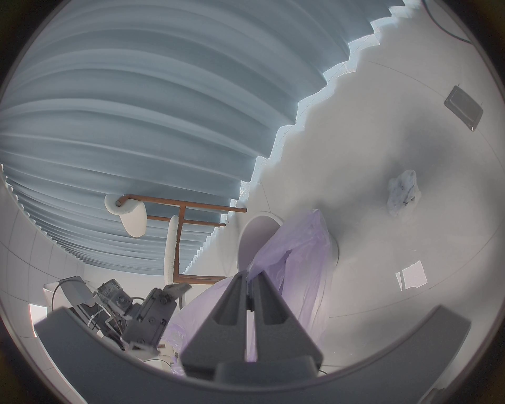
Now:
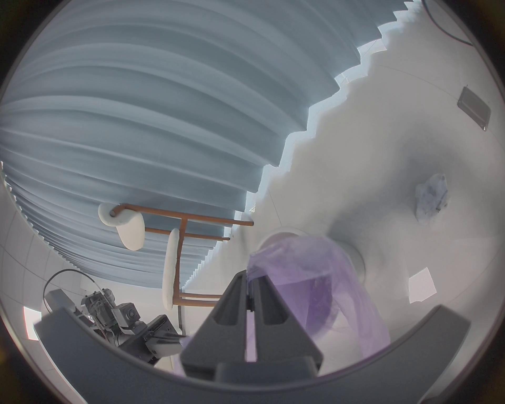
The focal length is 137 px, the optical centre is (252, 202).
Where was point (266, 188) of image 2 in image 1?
[258, 177]
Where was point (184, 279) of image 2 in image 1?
[184, 265]
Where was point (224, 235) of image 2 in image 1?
[221, 221]
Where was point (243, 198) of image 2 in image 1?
[237, 187]
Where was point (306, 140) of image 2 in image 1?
[295, 132]
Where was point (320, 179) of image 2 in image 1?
[305, 170]
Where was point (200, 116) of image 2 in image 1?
[195, 113]
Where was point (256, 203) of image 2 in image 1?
[249, 191]
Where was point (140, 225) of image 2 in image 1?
[142, 214]
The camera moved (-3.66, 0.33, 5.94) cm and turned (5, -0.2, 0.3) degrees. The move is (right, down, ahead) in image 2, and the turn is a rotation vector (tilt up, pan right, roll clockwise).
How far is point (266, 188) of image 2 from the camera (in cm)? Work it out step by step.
Match in image 1: (258, 177)
Lens distortion: small
Without the rotation = (258, 177) rotated by (-5, 0.2, -0.3) degrees = (258, 189)
Shift in x = 258 − 266 = -8 px, too small to triangulate
Depth by eye ≈ 75.5 cm
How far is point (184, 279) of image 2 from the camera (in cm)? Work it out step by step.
Match in image 1: (184, 265)
Lens distortion: too large to triangulate
Depth by eye ≈ 203.1 cm
